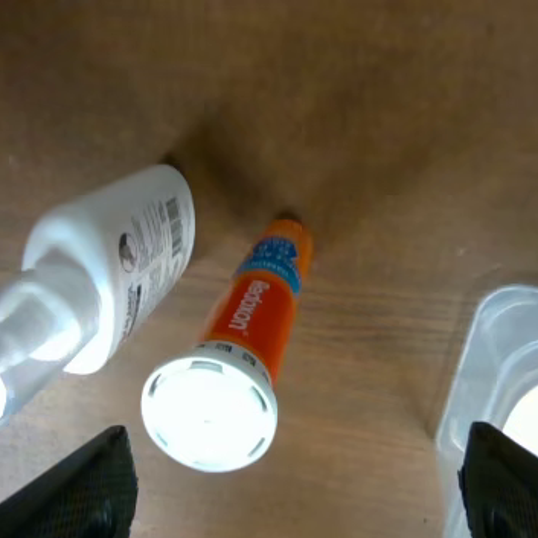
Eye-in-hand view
Query: Horizontal and vertical move so the jaws point at the white bottle at (110,243) in centimeters?
Result: 6.3 left, then 1.0 up
Query: Moving forward 5 centimetres along where it's aimed, does the hand stay short of the white bottle at (110,243)? Return a boolean.
Result: True
Query: The orange Redoxon tube at (208,393): how far in front of the fingers, along the direction the hand points in centimeters? Leave out the unit.
Result: 2.4
Query: How far do the fingertips need to slide left or right to match up with the orange Redoxon tube at (208,393) in centimeters?
Result: 2.2 left
